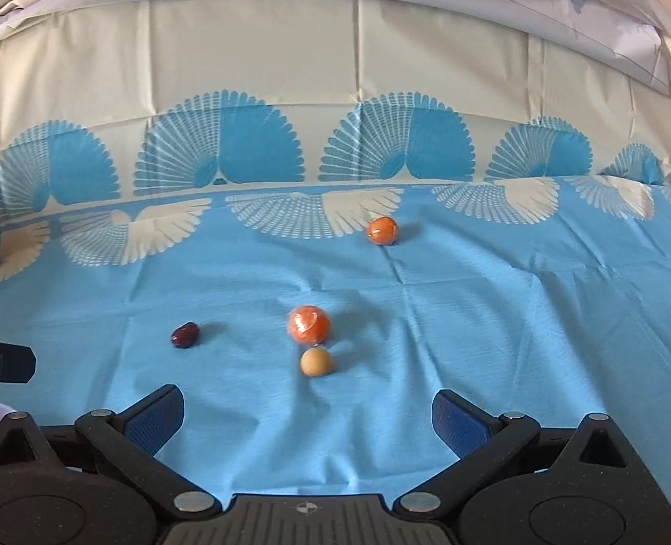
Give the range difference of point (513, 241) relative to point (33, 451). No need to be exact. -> 44 centimeters more distance.
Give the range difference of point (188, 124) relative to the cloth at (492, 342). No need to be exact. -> 17 centimeters more distance.
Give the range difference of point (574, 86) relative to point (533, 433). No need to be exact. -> 51 centimeters more distance.
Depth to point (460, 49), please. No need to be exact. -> 54 centimeters or so.
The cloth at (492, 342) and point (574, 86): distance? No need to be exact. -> My estimate is 59 centimeters.
